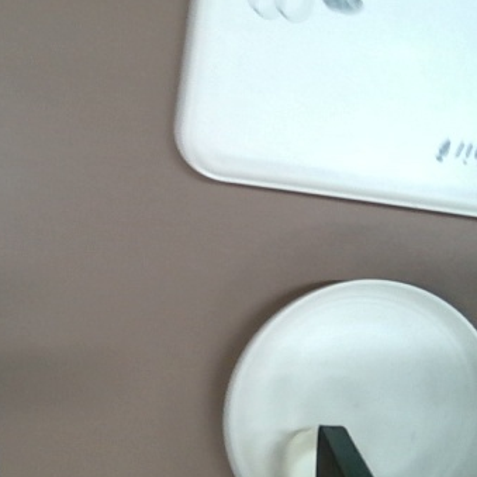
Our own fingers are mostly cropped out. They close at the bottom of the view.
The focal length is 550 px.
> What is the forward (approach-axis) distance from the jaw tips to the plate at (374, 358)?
23.6 cm
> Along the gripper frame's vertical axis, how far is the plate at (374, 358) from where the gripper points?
3.8 cm down
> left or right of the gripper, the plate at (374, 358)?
right
